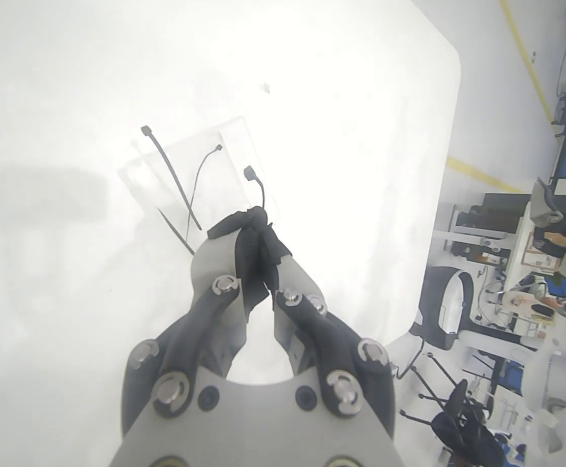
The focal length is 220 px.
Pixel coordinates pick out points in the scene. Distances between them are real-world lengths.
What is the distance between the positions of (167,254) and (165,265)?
0.01 meters

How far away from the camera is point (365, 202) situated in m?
0.37

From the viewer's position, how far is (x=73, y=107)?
0.14 m

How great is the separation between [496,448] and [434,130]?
325.1cm

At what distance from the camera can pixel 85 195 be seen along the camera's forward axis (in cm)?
14.9

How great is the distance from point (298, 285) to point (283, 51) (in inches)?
9.75

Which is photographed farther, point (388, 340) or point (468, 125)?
point (468, 125)

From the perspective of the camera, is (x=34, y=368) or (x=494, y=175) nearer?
(x=34, y=368)

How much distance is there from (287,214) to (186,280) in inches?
5.31

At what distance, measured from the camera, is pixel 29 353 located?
0.465 ft

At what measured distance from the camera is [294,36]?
23.9cm

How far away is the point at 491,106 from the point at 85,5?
3.58 metres

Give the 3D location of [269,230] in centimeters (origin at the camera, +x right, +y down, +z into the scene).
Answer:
(-0.9, -0.1, 12.8)

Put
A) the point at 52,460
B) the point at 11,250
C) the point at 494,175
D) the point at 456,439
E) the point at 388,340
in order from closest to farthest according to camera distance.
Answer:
1. the point at 11,250
2. the point at 52,460
3. the point at 388,340
4. the point at 456,439
5. the point at 494,175

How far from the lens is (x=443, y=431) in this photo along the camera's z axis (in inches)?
94.50

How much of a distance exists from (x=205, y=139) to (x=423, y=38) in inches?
16.29

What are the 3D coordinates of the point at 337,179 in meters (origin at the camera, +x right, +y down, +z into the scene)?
(0.072, -0.074, 0.320)

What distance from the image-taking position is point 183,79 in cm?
17.9

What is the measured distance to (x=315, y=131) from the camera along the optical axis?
0.916 ft

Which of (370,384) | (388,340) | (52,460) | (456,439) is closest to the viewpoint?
(370,384)

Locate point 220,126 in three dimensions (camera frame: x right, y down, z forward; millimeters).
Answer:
(-58, -98, 205)

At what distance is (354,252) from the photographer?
37.6 cm

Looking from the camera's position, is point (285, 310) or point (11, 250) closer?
point (285, 310)
